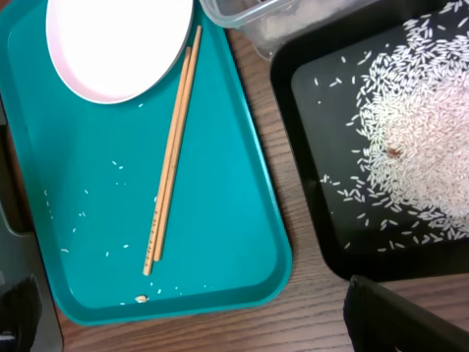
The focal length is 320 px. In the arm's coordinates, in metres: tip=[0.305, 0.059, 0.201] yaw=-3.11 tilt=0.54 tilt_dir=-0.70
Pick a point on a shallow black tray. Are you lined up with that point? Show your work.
Shallow black tray: pixel (467, 255)
Going straight down, the gripper lands at: (287, 198)
Gap right in the image ≈ 0.126 m
Gap up in the image ≈ -0.030 m
Image right, in the arm's axes = (cos(yaw), sin(yaw)) = (cos(-3.11), sin(-3.11)) = (-1.000, -0.032)
Image up, in the arm's axes = (-sin(yaw), cos(yaw)) = (0.032, -1.000)
Move = gap right · image right + gap up · image up = 0.126 · (-1.000, -0.032) + (-0.030) · (0.032, -1.000) = (-0.127, 0.026) m
New position = tip + move = (0.305, 0.059) + (-0.127, 0.026) = (0.178, 0.085) m
Length of the move = √((-0.127)² + 0.026²) = 0.130 m
Lined up (within 0.02 m)? 0.130 ≥ 0.02, so no
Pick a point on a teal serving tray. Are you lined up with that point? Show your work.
Teal serving tray: pixel (89, 146)
Going straight down, the gripper lands at: (287, 198)
Gap right in the image ≈ -0.226 m
Gap up in the image ≈ 0.047 m
Image right, in the arm's axes = (cos(yaw), sin(yaw)) = (cos(-3.11), sin(-3.11)) = (-1.000, -0.032)
Image up, in the arm's axes = (-sin(yaw), cos(yaw)) = (0.032, -1.000)
Move = gap right · image right + gap up · image up = -0.226 · (-1.000, -0.032) + 0.047 · (0.032, -1.000) = (0.228, -0.040) m
New position = tip + move = (0.305, 0.059) + (0.228, -0.040) = (0.533, 0.019) m
Length of the move = √(0.228² + (-0.040)²) = 0.231 m
Lined up (within 0.02 m)? 0.231 ≥ 0.02, so no
